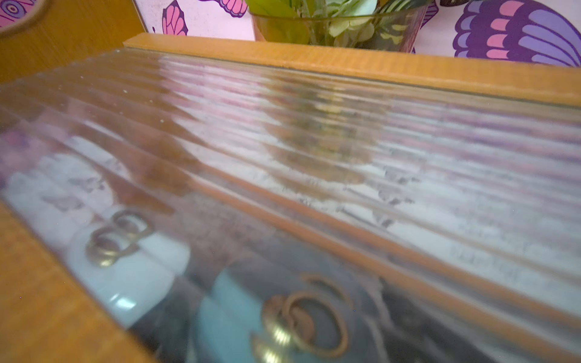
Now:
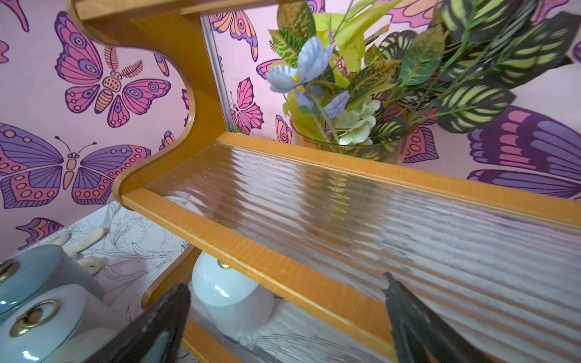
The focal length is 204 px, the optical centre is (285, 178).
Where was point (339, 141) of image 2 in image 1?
[330, 29]
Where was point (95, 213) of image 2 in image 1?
out of view
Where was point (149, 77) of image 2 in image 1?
out of view
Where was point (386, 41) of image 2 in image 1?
out of view
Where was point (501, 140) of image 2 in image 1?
[488, 44]
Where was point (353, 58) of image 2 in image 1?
out of view
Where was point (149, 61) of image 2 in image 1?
out of view
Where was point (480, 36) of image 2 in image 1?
out of view
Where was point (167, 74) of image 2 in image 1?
out of view
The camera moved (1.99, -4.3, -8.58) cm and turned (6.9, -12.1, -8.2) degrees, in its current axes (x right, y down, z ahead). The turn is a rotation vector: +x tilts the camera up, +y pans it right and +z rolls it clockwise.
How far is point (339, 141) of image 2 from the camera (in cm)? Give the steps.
Same point in image 1: (330, 29)
Lens distortion: small, but non-square pixels can throw off triangulation
Depth ≈ 25.8 cm
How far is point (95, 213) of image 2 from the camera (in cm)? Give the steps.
Same point in image 1: out of view, so can't triangulate
Depth ≈ 42.9 cm
